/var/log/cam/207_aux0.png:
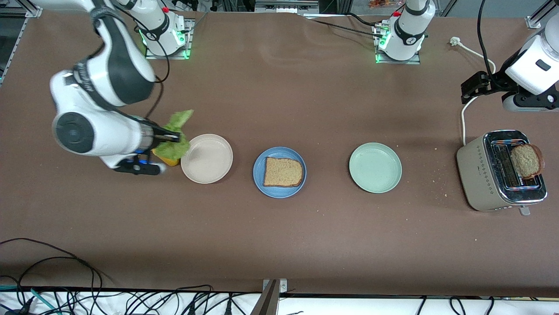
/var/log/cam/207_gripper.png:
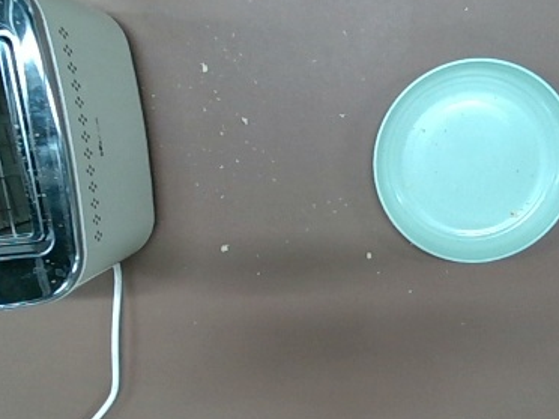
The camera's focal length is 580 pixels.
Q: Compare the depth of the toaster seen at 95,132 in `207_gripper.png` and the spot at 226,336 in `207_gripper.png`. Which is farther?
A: spot at 226,336 in `207_gripper.png`
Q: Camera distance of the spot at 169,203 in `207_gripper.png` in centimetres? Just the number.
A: 62.1
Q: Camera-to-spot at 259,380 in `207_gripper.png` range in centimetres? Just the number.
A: 64.0
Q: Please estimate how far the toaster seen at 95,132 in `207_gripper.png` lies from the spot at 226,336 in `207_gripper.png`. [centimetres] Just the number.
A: 26.7
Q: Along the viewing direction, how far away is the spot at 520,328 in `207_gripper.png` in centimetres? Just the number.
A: 59.1
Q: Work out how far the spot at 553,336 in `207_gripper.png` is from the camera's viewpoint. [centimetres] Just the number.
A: 58.8
